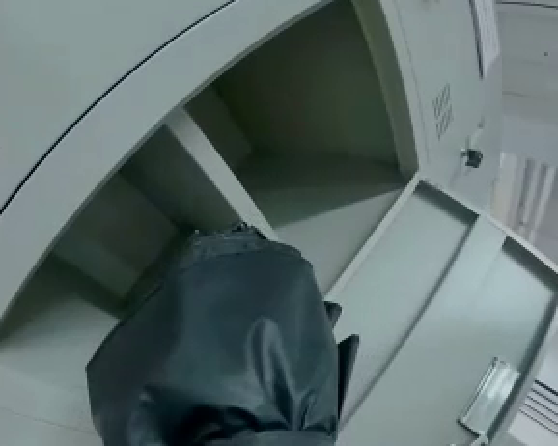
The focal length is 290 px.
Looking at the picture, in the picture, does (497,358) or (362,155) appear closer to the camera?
(497,358)

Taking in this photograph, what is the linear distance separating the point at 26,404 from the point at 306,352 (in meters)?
0.186

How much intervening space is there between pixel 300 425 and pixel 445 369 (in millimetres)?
272

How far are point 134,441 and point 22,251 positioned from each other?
0.116 metres

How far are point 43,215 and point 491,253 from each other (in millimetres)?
439

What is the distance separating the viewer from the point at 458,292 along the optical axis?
0.312 m

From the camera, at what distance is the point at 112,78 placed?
0.143 m

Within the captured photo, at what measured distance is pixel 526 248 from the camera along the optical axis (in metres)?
0.327

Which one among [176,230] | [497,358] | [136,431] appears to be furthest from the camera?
[176,230]

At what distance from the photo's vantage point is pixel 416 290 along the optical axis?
0.328m

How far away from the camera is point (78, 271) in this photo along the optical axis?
47.9 cm

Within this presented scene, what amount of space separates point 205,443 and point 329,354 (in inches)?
2.32

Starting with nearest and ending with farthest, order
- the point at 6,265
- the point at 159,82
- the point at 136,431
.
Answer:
1. the point at 136,431
2. the point at 6,265
3. the point at 159,82

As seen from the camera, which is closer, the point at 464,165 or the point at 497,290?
the point at 497,290

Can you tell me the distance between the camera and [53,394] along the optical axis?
136 mm

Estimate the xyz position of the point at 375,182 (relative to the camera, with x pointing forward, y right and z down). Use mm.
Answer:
(455, 146, -65)

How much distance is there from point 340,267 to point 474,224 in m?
0.184

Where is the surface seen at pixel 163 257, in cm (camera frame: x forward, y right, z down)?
(58.6, -24.2, 6.4)

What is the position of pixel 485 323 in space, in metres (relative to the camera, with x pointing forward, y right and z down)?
(0.298, 0.251, 0.103)

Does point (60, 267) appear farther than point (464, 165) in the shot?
No

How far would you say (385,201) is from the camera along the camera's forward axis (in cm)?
41.8

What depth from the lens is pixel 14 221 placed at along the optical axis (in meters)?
0.119

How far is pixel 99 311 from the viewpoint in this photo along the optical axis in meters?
0.358
